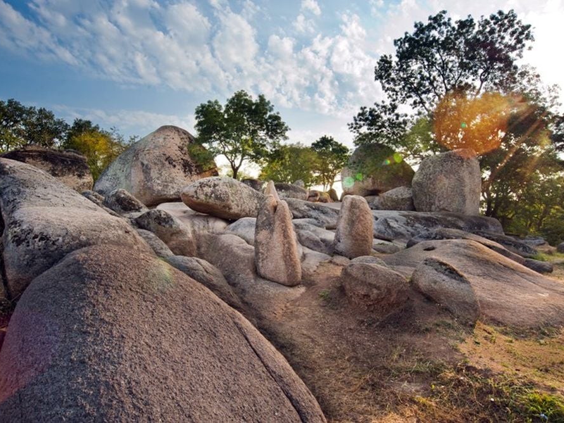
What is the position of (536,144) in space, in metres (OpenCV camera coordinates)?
(18.13, -4.76, 22.75)

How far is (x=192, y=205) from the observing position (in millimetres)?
12212

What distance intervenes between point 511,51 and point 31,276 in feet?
99.0

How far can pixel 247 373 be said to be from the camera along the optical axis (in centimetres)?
335

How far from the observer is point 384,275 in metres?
6.43

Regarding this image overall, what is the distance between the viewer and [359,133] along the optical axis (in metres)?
26.3

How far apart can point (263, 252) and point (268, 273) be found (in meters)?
0.53

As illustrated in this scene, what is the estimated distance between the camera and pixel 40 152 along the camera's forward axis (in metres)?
12.1

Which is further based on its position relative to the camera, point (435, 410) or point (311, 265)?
point (311, 265)

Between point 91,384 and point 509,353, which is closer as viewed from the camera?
point 91,384

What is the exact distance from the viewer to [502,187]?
26.1 metres

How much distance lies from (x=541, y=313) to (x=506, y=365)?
9.57ft

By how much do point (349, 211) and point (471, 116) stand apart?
59.8 feet

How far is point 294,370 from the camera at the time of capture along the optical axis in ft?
14.6

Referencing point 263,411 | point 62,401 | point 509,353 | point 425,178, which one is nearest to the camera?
point 62,401

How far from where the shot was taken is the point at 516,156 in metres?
23.4

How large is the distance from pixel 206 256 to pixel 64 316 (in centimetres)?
633

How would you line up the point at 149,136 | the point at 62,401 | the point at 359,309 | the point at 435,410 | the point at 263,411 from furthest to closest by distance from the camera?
the point at 149,136
the point at 359,309
the point at 435,410
the point at 263,411
the point at 62,401

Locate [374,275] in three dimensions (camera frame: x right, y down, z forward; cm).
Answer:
(188, 130, 645)

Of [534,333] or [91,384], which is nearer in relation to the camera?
[91,384]

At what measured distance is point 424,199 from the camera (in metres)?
20.5

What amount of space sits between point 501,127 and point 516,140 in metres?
1.54

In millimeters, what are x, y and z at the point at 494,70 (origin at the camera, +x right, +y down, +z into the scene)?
(15744, -10439, 23585)
